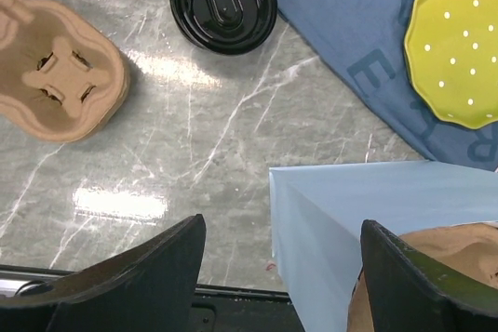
If the gripper shifted slightly right, as seen from its camera, would its distance to the brown pulp cup carrier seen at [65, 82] become smaller or larger?
larger
Is the gripper's left side, from the camera's view, the side facing the brown pulp cup carrier?
yes
If we cropped this photo down to only its left half, would the yellow-green dotted plate seen at [475, 44] still be in it?
no
